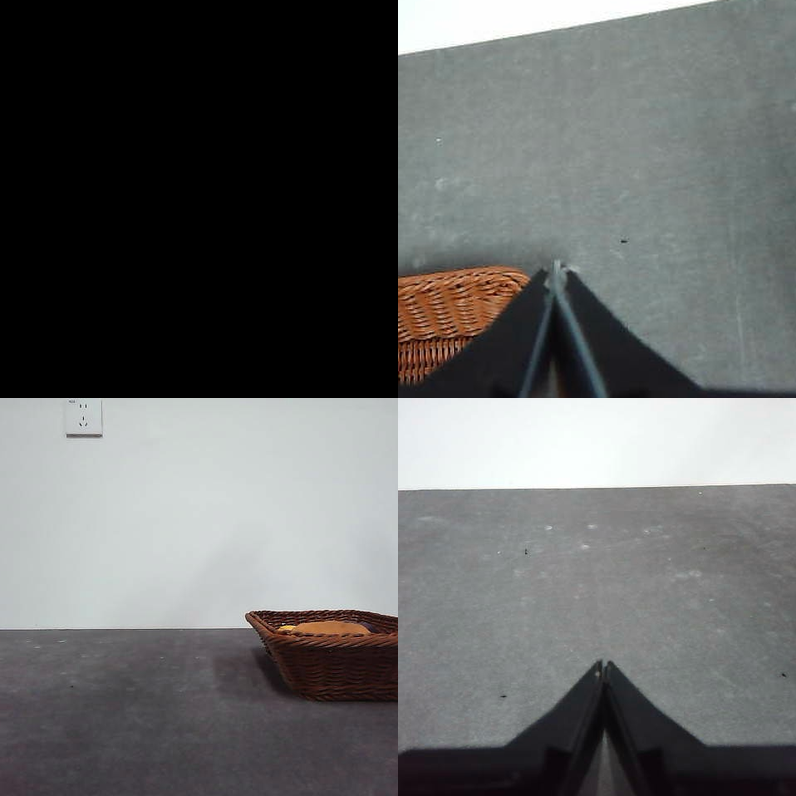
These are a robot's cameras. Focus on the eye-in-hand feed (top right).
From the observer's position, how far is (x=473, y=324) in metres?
0.43

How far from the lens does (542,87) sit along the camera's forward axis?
584mm

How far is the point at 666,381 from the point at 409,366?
39.4 cm

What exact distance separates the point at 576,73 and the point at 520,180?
0.15m

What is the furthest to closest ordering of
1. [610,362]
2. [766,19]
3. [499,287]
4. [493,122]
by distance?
[766,19], [493,122], [499,287], [610,362]

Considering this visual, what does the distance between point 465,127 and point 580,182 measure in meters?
0.14

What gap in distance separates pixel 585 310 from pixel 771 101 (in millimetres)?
493

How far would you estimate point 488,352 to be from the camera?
88 mm

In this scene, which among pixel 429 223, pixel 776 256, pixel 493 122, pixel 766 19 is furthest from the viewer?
pixel 766 19

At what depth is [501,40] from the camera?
24.57 inches

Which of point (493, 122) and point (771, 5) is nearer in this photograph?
point (493, 122)

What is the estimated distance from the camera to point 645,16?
2.054 ft

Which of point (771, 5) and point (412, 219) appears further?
point (771, 5)

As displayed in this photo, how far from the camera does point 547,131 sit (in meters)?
0.55

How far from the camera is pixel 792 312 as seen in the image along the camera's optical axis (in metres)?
0.44

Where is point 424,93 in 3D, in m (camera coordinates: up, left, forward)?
(0.117, 0.190, 0.591)

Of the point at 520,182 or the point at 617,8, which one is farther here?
the point at 617,8

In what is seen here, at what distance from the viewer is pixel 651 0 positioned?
611 millimetres

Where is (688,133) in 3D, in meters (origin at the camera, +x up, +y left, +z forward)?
(0.064, -0.089, 0.538)

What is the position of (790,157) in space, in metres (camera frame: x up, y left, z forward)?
(0.038, -0.177, 0.516)

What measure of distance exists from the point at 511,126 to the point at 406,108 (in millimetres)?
124

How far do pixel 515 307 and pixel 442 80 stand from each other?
0.54m

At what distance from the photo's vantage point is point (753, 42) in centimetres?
59.4
